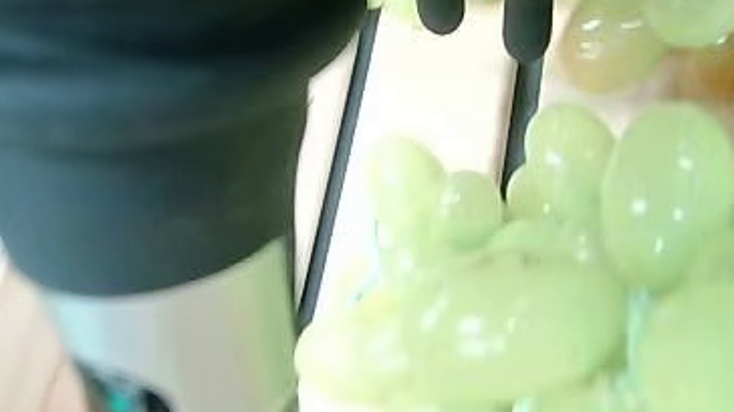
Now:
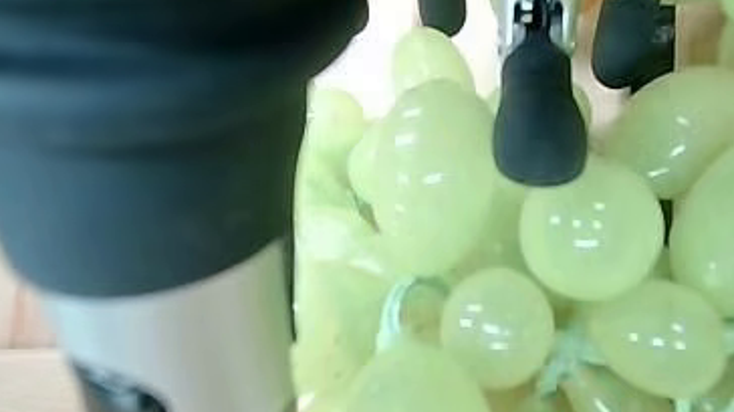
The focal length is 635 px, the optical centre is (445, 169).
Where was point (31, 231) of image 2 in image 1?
on the gripper
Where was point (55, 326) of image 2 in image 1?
on the gripper
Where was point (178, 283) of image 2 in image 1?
on the gripper
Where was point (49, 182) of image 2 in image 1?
on the gripper
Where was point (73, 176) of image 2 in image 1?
on the gripper
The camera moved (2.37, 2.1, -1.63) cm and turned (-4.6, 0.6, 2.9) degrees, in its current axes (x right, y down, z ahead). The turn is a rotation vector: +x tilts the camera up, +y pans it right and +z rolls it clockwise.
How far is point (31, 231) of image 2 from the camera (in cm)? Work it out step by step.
In image 1: it moves with the camera, so can't triangulate
Depth by eye ~ 5.5 cm
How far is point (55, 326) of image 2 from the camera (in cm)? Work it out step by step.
In image 1: it moves with the camera, so can't triangulate
Depth by eye ~ 6.2 cm
